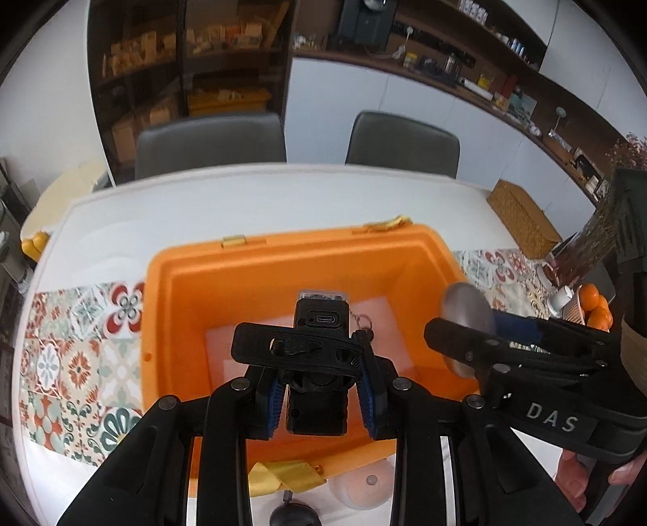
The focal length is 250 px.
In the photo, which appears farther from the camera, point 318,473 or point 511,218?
point 511,218

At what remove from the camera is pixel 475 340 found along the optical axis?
0.324 feet

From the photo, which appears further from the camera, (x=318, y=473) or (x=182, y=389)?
(x=182, y=389)

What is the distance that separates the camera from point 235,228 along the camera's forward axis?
1.346 feet

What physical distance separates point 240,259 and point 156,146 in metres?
0.484

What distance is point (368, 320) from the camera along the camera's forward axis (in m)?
0.330

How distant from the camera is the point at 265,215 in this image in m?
0.438

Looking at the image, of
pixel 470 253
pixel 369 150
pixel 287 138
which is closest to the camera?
pixel 470 253

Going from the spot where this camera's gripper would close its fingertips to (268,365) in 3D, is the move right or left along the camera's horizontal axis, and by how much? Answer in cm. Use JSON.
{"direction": "left", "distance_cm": 1.7}

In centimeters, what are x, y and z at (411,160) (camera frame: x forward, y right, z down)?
(63.8, 26.6, -33.6)

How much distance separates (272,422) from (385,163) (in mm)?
695

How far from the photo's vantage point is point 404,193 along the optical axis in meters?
0.565

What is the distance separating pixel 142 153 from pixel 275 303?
0.515m

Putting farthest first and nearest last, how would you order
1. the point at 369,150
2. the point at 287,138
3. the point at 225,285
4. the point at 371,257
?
the point at 287,138 > the point at 369,150 > the point at 371,257 > the point at 225,285

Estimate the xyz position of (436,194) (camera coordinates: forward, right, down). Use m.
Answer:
(0.598, 0.313, -0.219)

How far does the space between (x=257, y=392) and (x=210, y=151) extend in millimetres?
580

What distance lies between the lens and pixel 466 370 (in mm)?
118

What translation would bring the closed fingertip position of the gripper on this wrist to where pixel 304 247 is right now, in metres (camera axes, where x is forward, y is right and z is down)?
(0.092, -0.014, -0.060)

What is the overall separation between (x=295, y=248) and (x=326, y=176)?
390 mm

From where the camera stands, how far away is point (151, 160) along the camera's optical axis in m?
0.446

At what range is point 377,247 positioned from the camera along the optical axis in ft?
0.816

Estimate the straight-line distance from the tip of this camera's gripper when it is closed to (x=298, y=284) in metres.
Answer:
0.133

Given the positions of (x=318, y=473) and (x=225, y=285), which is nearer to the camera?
(x=318, y=473)

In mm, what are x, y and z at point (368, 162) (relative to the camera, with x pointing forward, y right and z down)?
(619, 129, -308)

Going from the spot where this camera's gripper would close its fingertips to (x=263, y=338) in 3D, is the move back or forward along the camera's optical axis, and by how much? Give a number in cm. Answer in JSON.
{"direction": "back", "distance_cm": 4.9}

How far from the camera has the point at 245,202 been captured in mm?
451

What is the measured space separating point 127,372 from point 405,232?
0.390 metres
